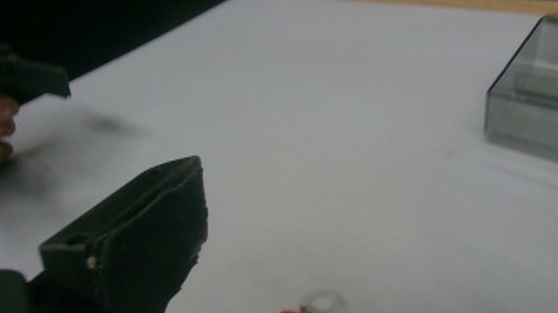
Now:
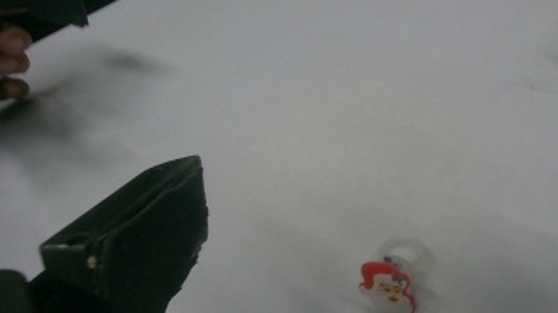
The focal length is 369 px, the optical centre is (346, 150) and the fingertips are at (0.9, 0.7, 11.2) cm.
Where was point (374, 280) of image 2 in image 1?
out of view
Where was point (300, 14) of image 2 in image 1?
[261, 83]
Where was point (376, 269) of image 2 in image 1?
out of view
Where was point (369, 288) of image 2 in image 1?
out of view
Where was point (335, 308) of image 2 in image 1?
out of view
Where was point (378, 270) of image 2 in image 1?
out of view
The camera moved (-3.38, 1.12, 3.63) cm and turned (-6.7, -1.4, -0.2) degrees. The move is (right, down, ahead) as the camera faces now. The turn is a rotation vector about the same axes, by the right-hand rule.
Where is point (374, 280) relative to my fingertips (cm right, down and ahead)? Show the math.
Match in image 1: out of view, so can't triangulate
Depth by eye: about 14.2 cm
Right of the camera = (x - centre x) * depth / focal length = (374 - 346) * 14.2 / 369 = 1.1 cm
Down from the camera = (y - centre y) * depth / focal length = (280 - 150) * 14.2 / 369 = 5.0 cm
From the fingertips = (right, down, depth) - fingertips = (1.1, 5.0, 14.2) - (0.9, 0.7, 11.2) = (0.2, 4.3, 3.0) cm
Would the fingertips close on that exact spot? no
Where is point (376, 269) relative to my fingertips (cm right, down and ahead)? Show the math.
Match in image 1: out of view, so can't triangulate
Depth by eye: about 14.0 cm
Right of the camera = (x - centre x) * depth / focal length = (376 - 346) * 14.0 / 369 = 1.1 cm
Down from the camera = (y - centre y) * depth / focal length = (269 - 150) * 14.0 / 369 = 4.5 cm
From the fingertips = (right, down, depth) - fingertips = (1.1, 4.5, 14.0) - (0.9, 0.7, 11.2) = (0.2, 3.8, 2.8) cm
Would the fingertips close on that exact spot? no
